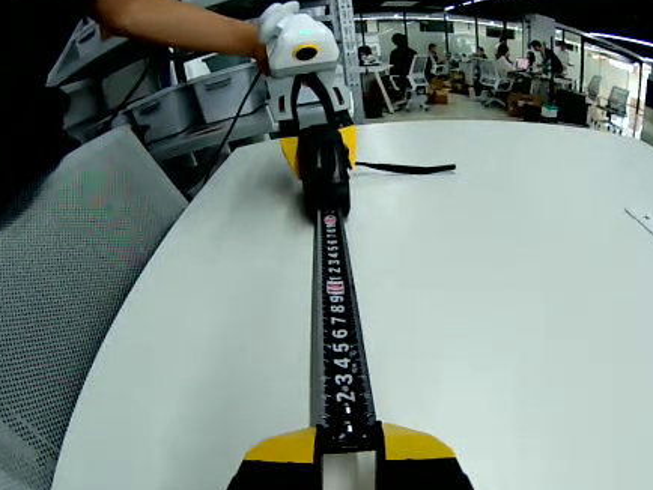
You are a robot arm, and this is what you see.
the spot at (458,90) depth from viewpoint: 4915 mm
est. distance the spot at (470,89) to the spot at (179,124): 5096 mm
depth reading for the spot at (563,323): 163 mm
depth offset the spot at (470,89) relative to the spot at (179,124): 3388 mm
3D distance between the spot at (593,283) and the spot at (458,90): 5911 mm
line length the spot at (563,323) to the spot at (265,406): 195 mm
camera range to the spot at (593,283): 185 mm
sensor-to-spot at (414,355) distance: 170 mm
